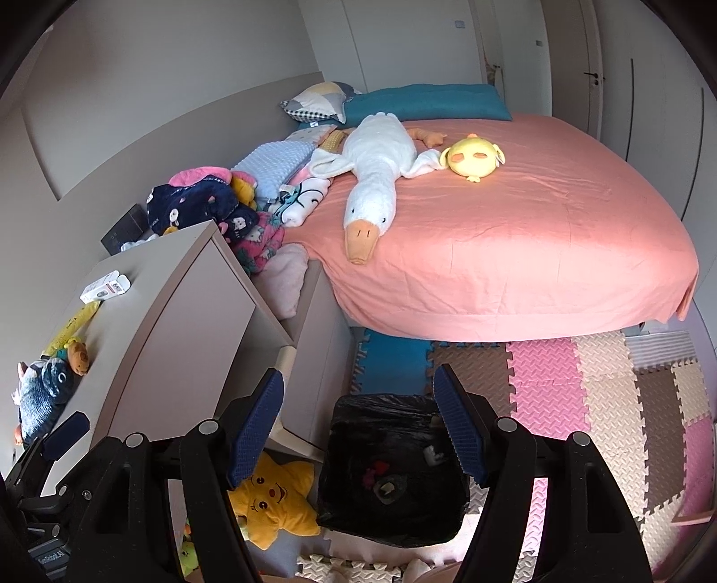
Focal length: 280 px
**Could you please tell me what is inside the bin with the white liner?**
The bin's liner is black, not white; there are a few bits of rubbish in it.

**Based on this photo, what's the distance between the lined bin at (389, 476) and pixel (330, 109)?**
185.9 cm

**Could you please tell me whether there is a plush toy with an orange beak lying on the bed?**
Yes, there is.

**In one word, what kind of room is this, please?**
Bedroom

